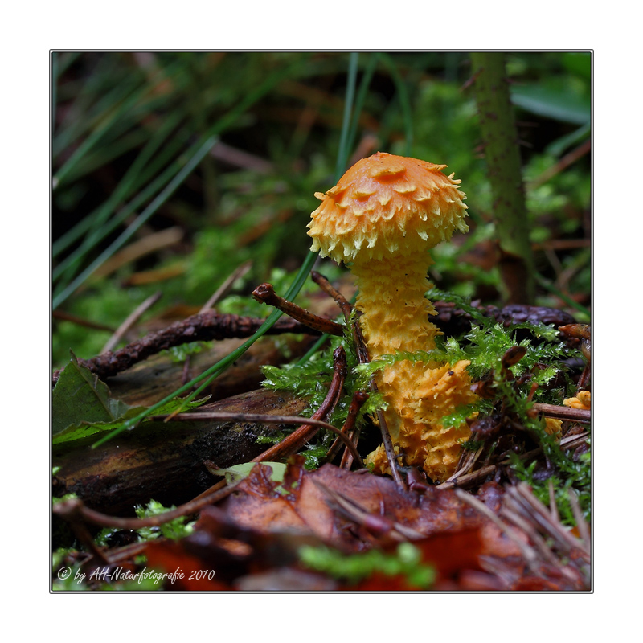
The real-world length of the orange mushroom at column 395, row 292 comes to approximately 5.1cm.
To grasp the piece of bark at column 165, row 456, the gripper must open about 1.4cm.
Judging by eye, the piece of bark at column 165, row 456 is 13.7cm from the camera.
Comparing the blade of grass at column 275, row 314 and the scaly mushroom cap, the smaller distance from the camera belongs to the scaly mushroom cap.
The distance from the camera to the orange mushroom at column 395, row 292 comes out to 13.8cm.
The length of the scaly mushroom cap is about 2.3cm.
